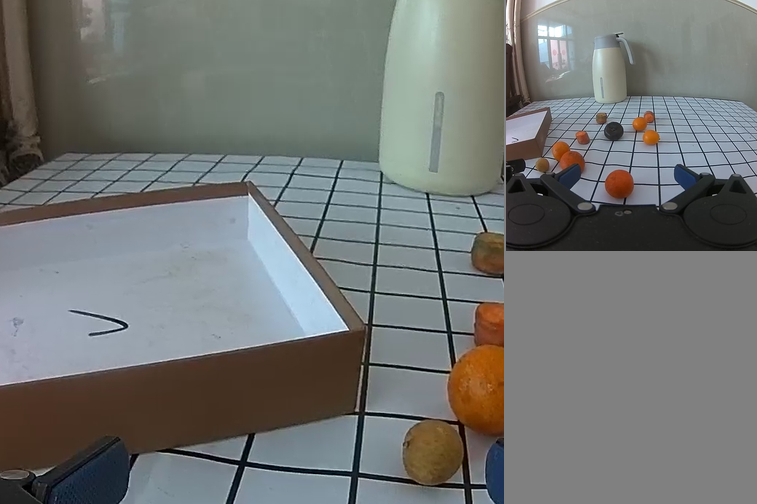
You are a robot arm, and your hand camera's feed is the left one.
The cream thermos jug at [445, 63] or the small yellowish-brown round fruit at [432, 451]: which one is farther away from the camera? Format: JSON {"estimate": "cream thermos jug"}
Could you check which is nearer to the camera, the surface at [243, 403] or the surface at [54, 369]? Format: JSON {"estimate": "surface at [243, 403]"}
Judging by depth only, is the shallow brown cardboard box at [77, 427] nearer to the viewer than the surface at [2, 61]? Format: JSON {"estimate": true}
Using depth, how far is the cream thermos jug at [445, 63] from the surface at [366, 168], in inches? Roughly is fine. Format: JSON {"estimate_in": 7}
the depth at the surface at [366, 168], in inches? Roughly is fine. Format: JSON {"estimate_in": 24}
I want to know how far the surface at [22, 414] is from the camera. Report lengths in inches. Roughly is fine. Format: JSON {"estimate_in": 8}
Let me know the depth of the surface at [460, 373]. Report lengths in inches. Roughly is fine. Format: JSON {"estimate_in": 9}
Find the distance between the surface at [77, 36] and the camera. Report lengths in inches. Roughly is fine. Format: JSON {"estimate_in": 27}
